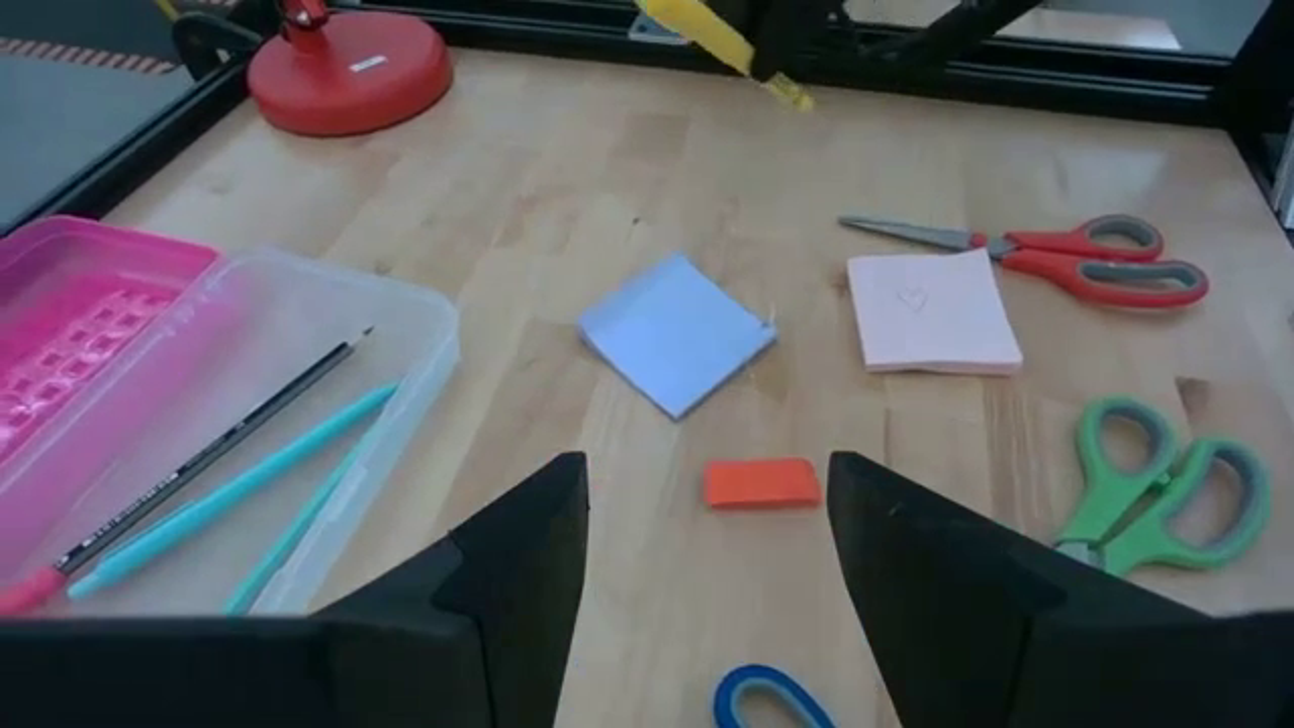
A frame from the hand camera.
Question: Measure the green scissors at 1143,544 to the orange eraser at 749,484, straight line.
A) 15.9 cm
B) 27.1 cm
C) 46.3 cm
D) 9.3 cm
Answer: A

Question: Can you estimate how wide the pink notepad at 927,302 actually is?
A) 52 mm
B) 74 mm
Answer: B

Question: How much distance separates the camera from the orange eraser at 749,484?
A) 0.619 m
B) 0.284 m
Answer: B

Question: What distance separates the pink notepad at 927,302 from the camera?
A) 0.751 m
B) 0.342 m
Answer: B

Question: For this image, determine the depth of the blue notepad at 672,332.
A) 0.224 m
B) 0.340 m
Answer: B

